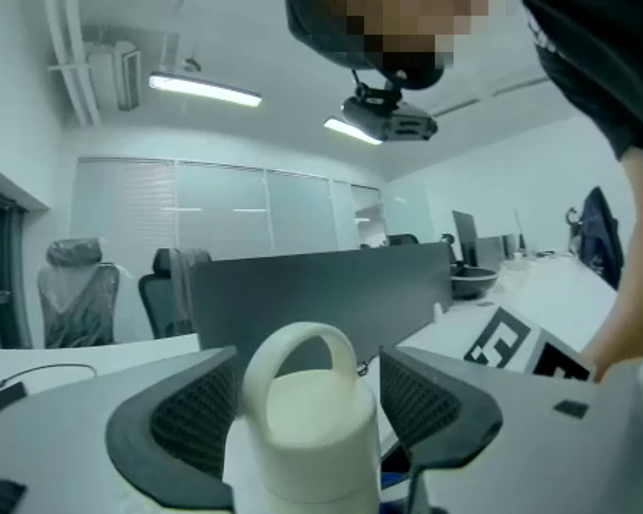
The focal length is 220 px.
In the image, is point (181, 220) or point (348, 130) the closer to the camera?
point (181, 220)

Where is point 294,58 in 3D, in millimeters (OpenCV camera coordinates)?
(-316, -2472, 2097)

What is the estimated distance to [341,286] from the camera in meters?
0.407

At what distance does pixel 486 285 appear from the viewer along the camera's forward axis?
28.54 inches

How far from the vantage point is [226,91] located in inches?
68.24

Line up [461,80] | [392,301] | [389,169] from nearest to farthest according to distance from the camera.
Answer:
1. [392,301]
2. [461,80]
3. [389,169]

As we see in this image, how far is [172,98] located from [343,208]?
9.928 feet

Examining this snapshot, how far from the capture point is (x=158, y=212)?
6.588 ft

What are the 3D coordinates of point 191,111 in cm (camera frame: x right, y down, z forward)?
(-166.9, -186.9, 220.0)

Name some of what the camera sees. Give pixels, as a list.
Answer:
- loop handle (302, 348)

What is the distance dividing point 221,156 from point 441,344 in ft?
9.631

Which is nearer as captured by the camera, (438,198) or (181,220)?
(181,220)

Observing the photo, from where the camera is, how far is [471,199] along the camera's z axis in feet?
10.387

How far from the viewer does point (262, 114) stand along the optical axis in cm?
281.6

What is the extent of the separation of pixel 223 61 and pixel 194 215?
2.000m

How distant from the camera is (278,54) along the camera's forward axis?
1977 millimetres

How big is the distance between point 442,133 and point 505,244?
2.771 meters

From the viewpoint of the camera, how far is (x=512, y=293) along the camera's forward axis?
0.738 m
